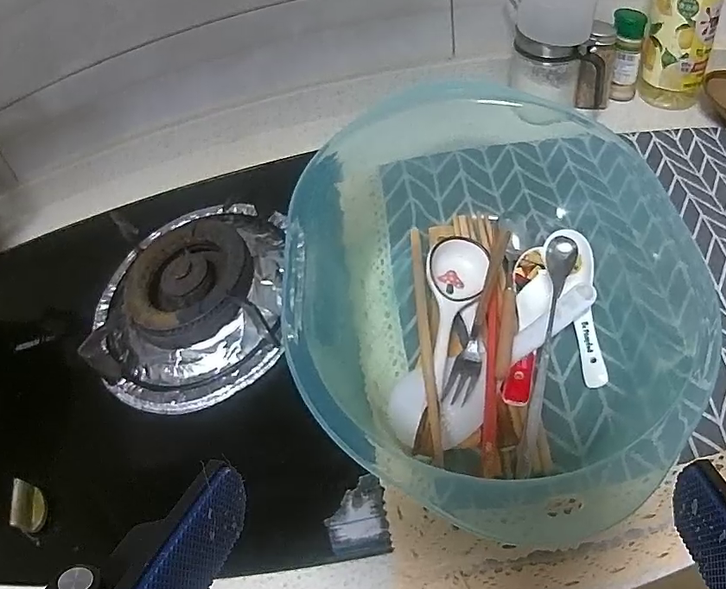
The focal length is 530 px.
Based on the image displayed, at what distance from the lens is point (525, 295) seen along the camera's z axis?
37.5cm

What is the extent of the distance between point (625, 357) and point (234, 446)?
295mm

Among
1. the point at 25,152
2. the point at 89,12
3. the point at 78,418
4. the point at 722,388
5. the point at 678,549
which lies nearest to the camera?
the point at 678,549

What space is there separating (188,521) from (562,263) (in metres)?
0.35

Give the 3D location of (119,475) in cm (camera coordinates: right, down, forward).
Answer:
(-19.9, 13.8, 37.6)

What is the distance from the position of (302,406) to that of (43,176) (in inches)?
20.08

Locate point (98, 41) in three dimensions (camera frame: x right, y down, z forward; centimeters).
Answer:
(-30.6, -27.8, 49.5)

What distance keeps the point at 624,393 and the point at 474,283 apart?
137mm

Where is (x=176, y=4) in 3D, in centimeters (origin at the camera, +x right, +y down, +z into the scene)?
(-21.0, -30.4, 48.2)

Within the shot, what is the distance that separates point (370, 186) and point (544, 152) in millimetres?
164

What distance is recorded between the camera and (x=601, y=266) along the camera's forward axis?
0.39 meters

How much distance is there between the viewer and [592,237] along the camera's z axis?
40.7cm

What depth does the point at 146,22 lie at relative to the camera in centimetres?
49.0

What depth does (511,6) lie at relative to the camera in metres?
0.53

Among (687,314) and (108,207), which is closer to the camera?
(687,314)

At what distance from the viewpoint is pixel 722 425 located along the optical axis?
310 millimetres

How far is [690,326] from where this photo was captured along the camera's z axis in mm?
271

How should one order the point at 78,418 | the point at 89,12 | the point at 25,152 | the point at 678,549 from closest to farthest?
the point at 678,549, the point at 78,418, the point at 89,12, the point at 25,152

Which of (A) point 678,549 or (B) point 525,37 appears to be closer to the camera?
(A) point 678,549

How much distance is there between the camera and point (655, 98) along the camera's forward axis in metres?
0.54

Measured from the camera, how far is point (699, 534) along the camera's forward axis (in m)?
0.08
